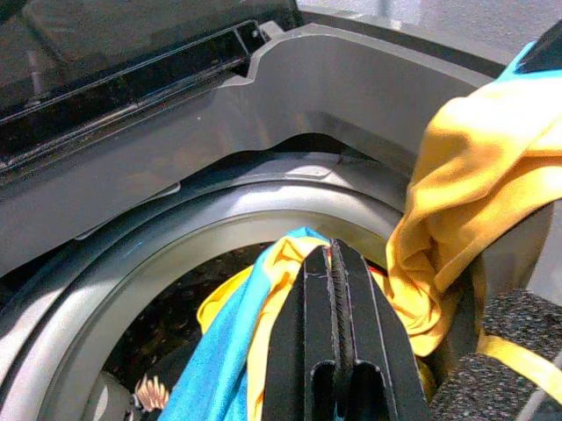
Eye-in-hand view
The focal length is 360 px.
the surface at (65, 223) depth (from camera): 10.7 inches
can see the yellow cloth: YES
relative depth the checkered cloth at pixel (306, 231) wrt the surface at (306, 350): no checkered cloth in this image
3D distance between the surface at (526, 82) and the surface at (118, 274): 14.2 inches
